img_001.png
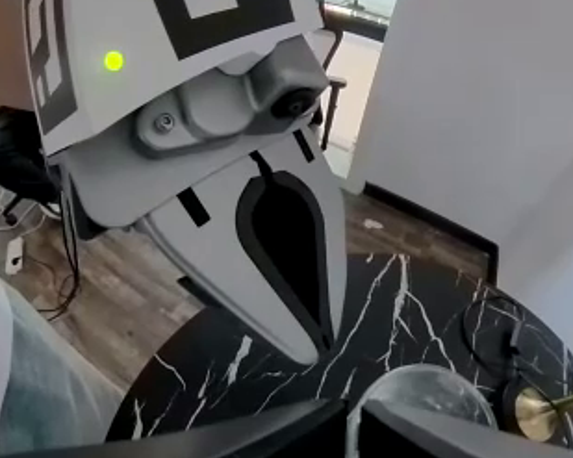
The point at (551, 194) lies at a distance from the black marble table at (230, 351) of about 1.549m.
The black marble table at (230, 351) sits 0.360m from the camera.
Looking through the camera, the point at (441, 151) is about 1.309m away.
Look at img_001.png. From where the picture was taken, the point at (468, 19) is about 0.898m away.
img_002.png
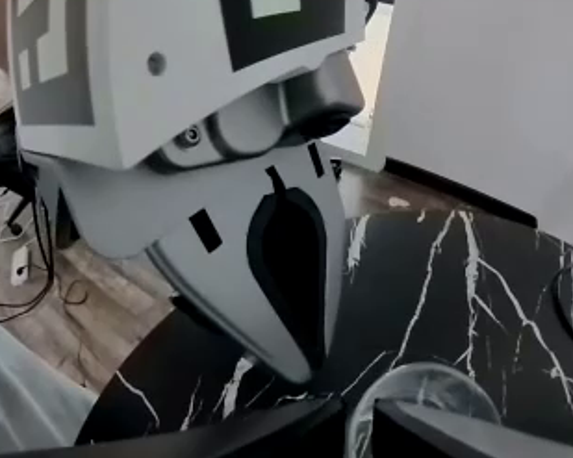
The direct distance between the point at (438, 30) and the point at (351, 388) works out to 1.375m.
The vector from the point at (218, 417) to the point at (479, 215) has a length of 0.384m.
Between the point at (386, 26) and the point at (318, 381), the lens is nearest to the point at (318, 381).
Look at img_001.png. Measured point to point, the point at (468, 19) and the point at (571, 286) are 1.152m apart.
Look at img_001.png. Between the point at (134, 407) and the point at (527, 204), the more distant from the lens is the point at (527, 204).
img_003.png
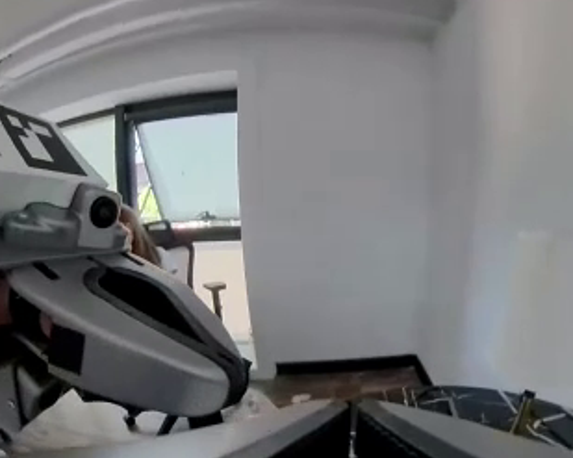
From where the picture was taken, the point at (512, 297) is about 0.244m away.
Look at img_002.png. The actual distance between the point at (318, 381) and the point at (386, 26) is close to 1.640m.
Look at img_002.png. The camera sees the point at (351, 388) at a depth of 0.198m.
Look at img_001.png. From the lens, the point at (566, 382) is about 0.283m away.
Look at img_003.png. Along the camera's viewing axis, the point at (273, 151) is 1.517m out.
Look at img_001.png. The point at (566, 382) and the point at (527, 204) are 1.242m apart.
